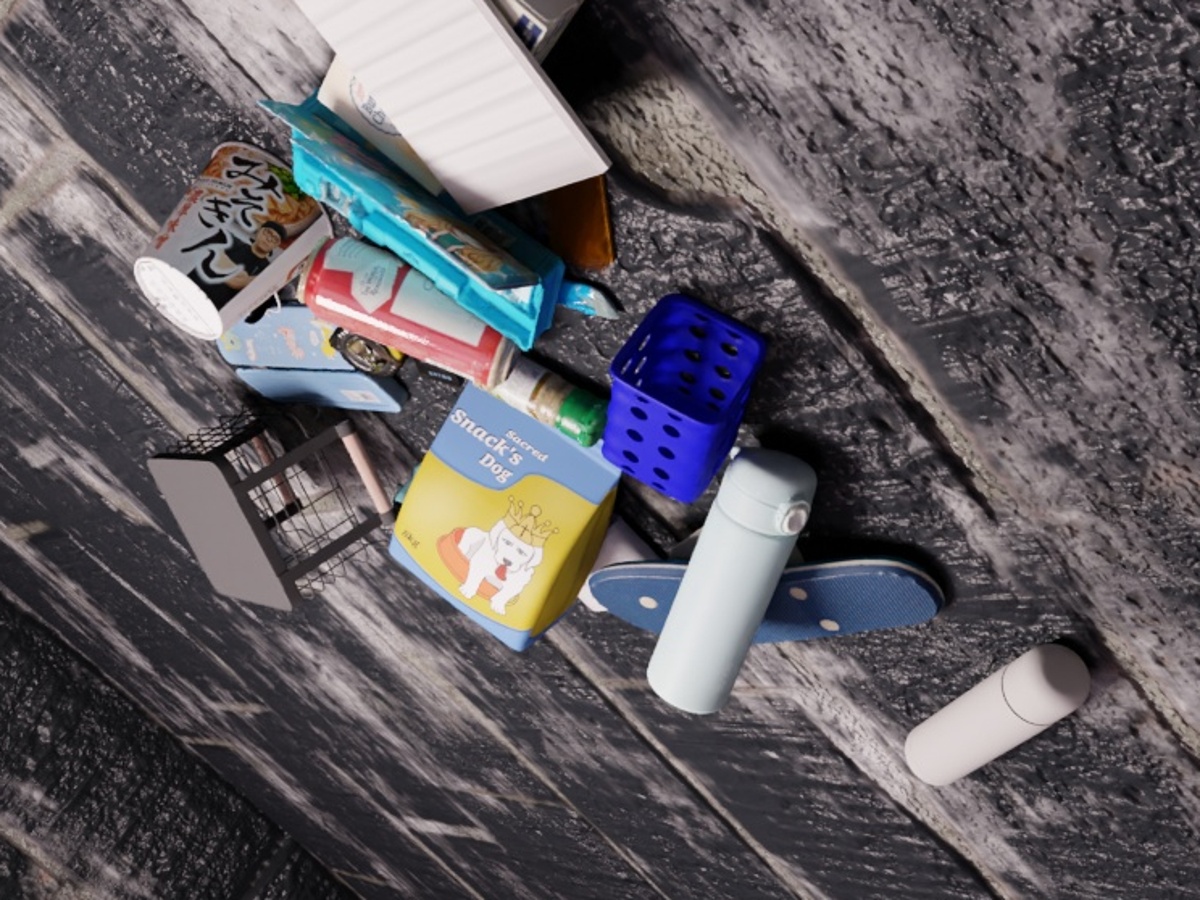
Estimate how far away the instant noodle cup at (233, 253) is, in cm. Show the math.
Edge pixels: (289, 167), (157, 311)
Actual size parallel to the image plane ≈ 15.6 cm
Size in pixels = √((289 − 157)² + (311 − 167)²) = 195 px
Focal length ≈ 1480 px
Distance = focal length × actual size ÷ size in pixels = 1480 × 15.6 ÷ 195 = 118.4 cm
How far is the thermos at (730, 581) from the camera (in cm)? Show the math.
Edge pixels: (784, 453), (677, 709)
Actual size parallel to the image plane ≈ 20.4 cm
Size in pixels = √((784 − 677)² + (709 − 453)²) = 277 px
Distance = focal length × actual size ÷ size in pixels = 1480 × 20.4 ÷ 277 = 109.0 cm
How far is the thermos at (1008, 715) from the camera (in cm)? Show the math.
Edge pixels: (911, 772), (1084, 660)
Actual size parallel to the image plane ≈ 15.8 cm
Size in pixels = √((1084 − 911)² + (772 − 660)²) = 206 px
Distance = focal length × actual size ÷ size in pixels = 1480 × 15.8 ÷ 206 = 113.5 cm
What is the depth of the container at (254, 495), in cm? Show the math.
Edge pixels: (190, 549), (369, 453)
Actual size parallel to the image plane ≈ 19.9 cm
Size in pixels = √((369 − 190)² + (549 − 453)²) = 203 px
Distance = focal length × actual size ÷ size in pixels = 1480 × 19.9 ÷ 203 = 145.1 cm
